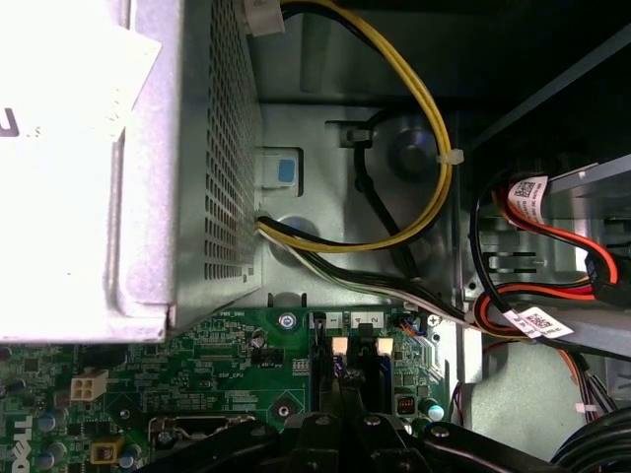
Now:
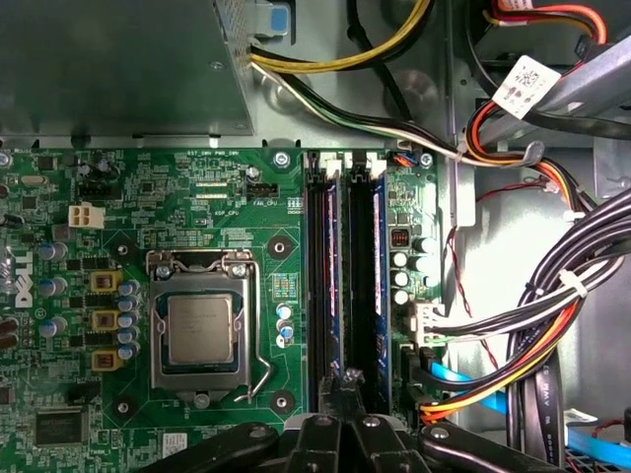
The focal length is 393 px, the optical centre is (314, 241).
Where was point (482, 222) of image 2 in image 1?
[489, 370]
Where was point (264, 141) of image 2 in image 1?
[270, 295]
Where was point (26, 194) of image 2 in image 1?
[28, 356]
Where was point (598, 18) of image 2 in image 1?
[608, 256]
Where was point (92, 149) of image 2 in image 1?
hidden
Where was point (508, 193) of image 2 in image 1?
[515, 343]
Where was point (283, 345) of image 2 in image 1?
out of view
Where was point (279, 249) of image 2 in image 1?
[283, 413]
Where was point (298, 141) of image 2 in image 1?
[304, 295]
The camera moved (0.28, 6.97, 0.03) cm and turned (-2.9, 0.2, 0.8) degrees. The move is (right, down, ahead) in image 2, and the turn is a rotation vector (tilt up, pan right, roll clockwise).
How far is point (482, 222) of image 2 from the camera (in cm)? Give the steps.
Same point in image 1: (489, 370)
Lens distortion: small
Corrected for the turn = (489, 370) rotated by (2.9, -0.2, -0.8) degrees = (486, 346)
Disparity in y = 346 - 222 = 124 px
Pixels from centre = 346 - 241 = 105 px
Depth = (focal length * move down - pixels from centre * move ahead) / disparity = (393 * 6.97 - 105 * 0.03) / 124 = (2739.21 - 3.15) / 124 = 2736.06 / 124 = 22.1 cm
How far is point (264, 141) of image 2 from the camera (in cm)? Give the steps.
Same point in image 1: (270, 295)
Lens distortion: small
Corrected for the turn = (270, 295) rotated by (2.9, -0.2, -0.8) degrees = (269, 275)
Disparity in y = 275 - 141 = 134 px
Pixels from centre = 275 - 241 = 34 px
Depth = (focal length * move down - pixels from centre * move ahead) / disparity = (393 * 6.97 - 34 * 0.03) / 134 = (2739.21 - 1.02) / 134 = 2738.19 / 134 = 20.4 cm
